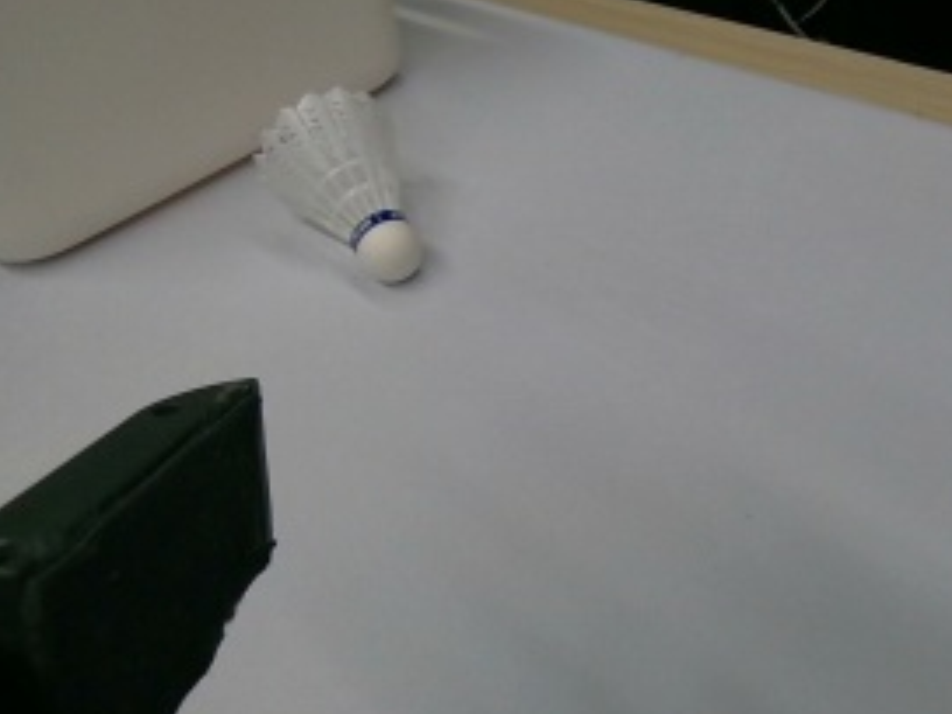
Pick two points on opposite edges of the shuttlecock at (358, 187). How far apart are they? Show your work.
True span ~ 4.6 cm
Opposite edges: (293, 209), (396, 175)
Span in pixels = sqrt((396 - 293)**2 + (209 - 175)**2) = 108 px
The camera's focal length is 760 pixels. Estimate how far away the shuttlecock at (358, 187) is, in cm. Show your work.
Depth = focal length * true span / span in pixels = 760 * 4.6 / 108 = 32.4 cm
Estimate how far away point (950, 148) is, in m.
0.340
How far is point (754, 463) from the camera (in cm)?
23.0
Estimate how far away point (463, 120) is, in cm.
40.7
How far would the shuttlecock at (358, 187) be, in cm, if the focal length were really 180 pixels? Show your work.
Depth = focal length * true span / span in pixels = 180 * 4.6 / 108 = 7.7 cm
